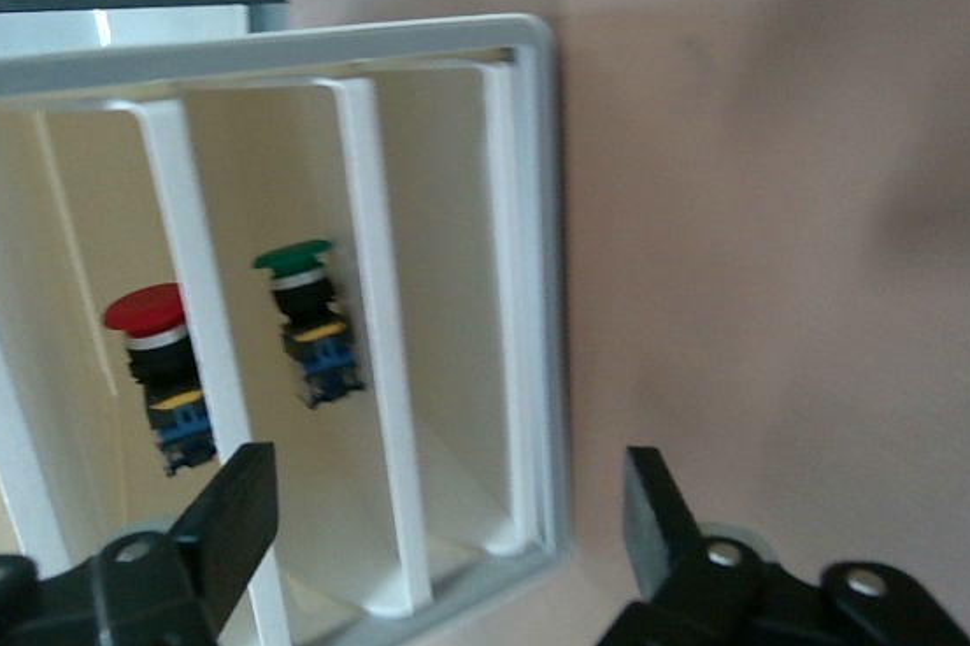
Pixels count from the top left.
[request] Which vertical edge of the frame is the closest one to the red button at pixel [155, 369], right or left?
A: left B: right
[reply] A
[request] Looking from the camera, where would a wedge on the green button at pixel [309, 320] stop it from drifting sideways into the red button at pixel [155, 369], right or left?
A: left B: right
[reply] A
